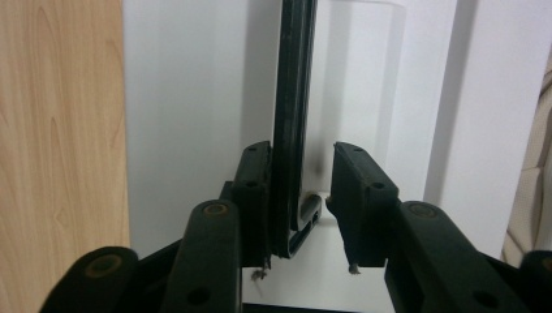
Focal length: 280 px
the depth at the point at [399, 42], in inches? Leave out the unit. Answer: 5.2
How far apart are the handle at [293, 98] and the point at [388, 228] in real space, point to point, in inches? Leave out the unit. Answer: 1.9
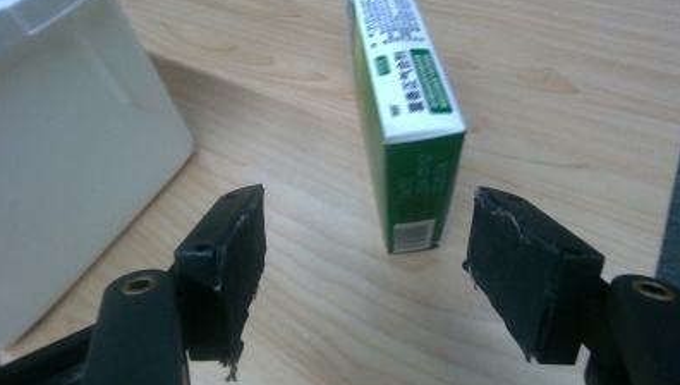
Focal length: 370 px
the depth at the green carton at [406, 110], in inches? Leave out the unit. Answer: 5.1
How far apart are the point at [505, 162] and the point at [466, 306] in real space, point to point, in inches? Leave out the unit. Answer: 3.7
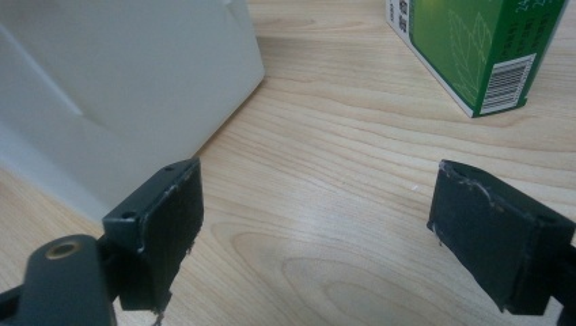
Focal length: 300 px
the depth at the box wall at [128, 75], in inches? Leave out the unit. Answer: 5.4
How far apart are the box wall at [128, 75] and the green carton at [477, 46] in real space, point to point, in inches? Leave out the unit. Answer: 6.6
